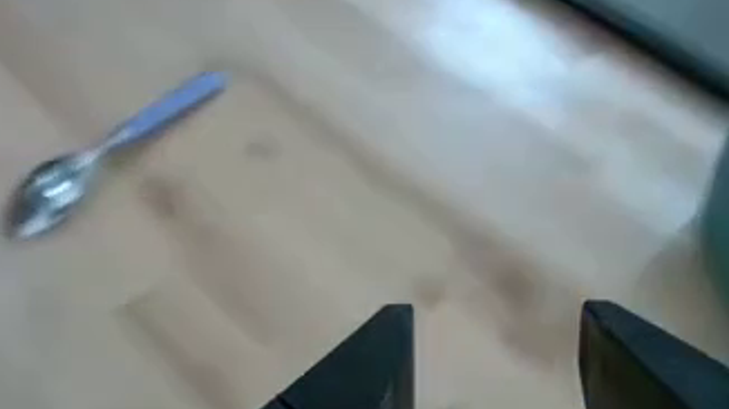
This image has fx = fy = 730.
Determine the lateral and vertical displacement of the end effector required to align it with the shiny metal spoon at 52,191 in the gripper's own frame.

The gripper should go 0.231 metres left and 0.072 metres down.

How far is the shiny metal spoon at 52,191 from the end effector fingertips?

My estimate: 0.381 metres.

